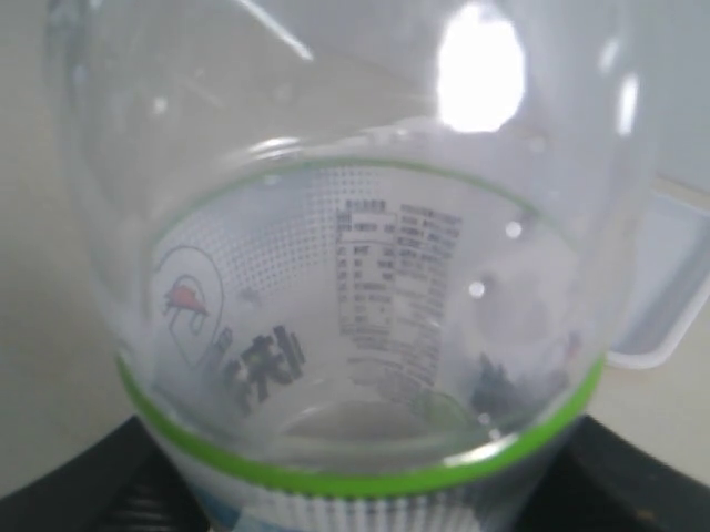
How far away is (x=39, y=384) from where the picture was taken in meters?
0.217

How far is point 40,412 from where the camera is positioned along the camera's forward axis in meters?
0.206

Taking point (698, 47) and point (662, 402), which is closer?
point (662, 402)

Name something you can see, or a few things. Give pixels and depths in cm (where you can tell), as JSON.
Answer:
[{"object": "tray", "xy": [666, 300], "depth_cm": 28.3}, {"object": "bottle", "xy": [355, 278]}]

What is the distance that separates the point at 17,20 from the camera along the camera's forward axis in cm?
53.8

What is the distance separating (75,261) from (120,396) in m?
0.094

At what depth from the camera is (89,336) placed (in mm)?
238

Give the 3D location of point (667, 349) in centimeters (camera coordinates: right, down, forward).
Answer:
(14.3, 4.8, 25.2)

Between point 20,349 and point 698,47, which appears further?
point 698,47

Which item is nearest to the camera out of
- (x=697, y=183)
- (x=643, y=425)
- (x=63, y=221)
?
(x=643, y=425)

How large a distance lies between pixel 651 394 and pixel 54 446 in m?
0.235

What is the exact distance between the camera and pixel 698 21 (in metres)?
0.333

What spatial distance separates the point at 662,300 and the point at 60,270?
30.2 centimetres

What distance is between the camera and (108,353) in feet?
0.760

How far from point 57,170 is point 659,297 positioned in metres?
0.356

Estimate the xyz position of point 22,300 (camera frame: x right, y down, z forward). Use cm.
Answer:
(-15.1, 2.6, 25.2)

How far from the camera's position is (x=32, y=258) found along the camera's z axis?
0.276 metres

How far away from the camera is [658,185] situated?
0.382 meters
